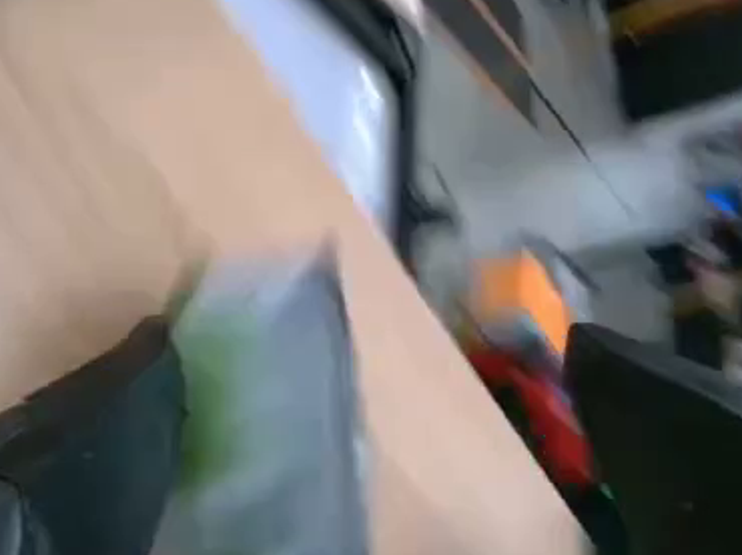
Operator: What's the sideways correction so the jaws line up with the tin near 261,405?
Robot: 0.9 in to the left
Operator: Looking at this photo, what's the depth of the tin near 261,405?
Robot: 4.6 in
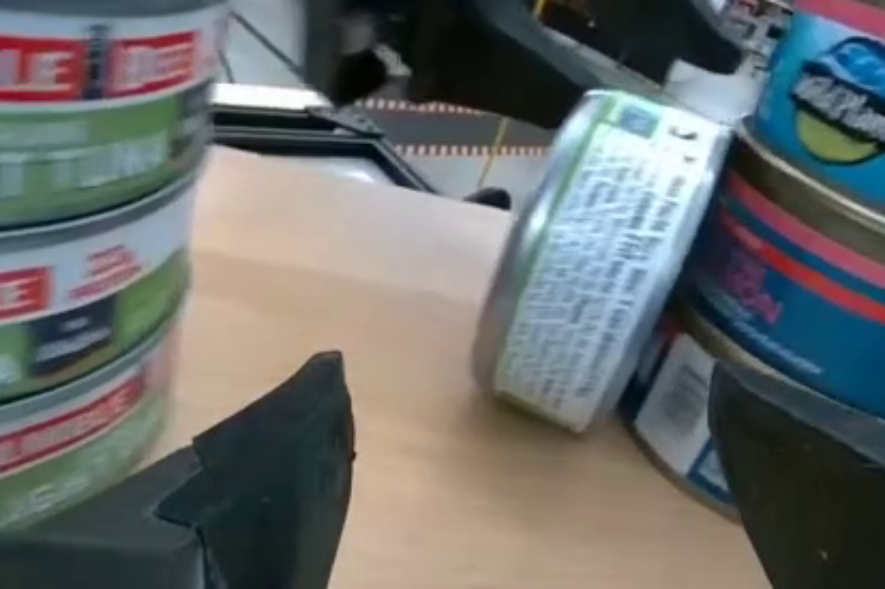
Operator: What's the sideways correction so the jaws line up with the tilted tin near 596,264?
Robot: 0.6 in to the right
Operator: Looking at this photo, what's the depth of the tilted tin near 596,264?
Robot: 5.7 in
